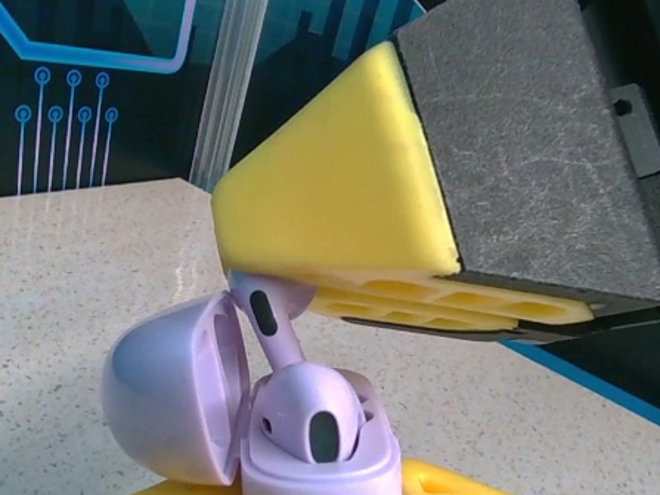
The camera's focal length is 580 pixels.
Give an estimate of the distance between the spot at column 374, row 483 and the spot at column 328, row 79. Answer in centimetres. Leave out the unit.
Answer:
71.1
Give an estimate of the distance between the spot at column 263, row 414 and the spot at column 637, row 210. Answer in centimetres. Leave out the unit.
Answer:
6.1
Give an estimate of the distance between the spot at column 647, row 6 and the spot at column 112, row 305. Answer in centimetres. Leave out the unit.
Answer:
44.1
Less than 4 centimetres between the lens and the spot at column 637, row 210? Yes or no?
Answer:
No
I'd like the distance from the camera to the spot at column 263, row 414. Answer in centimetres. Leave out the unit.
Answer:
7.2
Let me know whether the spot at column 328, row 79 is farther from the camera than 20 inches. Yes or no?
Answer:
Yes
